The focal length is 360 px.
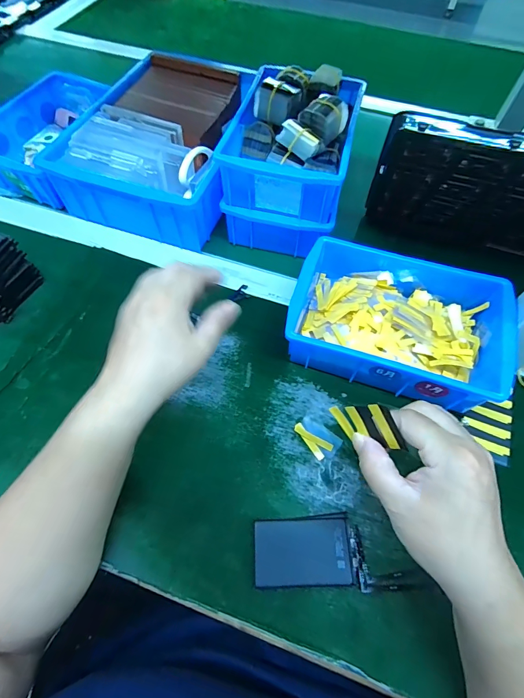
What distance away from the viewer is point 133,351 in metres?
0.246

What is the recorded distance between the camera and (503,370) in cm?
30.5

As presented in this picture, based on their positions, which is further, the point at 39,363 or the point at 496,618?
the point at 39,363

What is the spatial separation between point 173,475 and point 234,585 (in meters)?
0.102

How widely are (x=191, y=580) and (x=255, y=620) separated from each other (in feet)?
0.188

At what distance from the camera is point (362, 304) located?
0.373 meters

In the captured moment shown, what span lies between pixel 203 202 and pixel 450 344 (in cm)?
30.8

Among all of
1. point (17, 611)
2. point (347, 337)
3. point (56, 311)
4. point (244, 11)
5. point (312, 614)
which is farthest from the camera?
point (244, 11)

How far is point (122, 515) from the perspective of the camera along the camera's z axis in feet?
1.001

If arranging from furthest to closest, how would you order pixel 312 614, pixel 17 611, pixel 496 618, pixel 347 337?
pixel 347 337, pixel 312 614, pixel 17 611, pixel 496 618

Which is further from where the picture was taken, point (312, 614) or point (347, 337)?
point (347, 337)

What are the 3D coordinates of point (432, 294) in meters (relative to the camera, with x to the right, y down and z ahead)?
(0.187, -0.060, 0.390)

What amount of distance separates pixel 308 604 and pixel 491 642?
0.129m

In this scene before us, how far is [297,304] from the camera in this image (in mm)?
340

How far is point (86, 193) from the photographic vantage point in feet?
1.395

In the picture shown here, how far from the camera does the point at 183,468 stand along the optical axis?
12.76 inches

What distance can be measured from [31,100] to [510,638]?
77.1 cm

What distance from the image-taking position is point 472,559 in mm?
192

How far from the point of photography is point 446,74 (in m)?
0.704

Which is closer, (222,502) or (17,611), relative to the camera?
(17,611)

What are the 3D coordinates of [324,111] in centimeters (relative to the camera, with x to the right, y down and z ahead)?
(6.5, -25.0, 37.4)

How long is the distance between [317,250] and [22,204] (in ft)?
1.405

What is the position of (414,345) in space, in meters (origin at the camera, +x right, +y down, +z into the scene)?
(0.153, -0.004, 0.356)
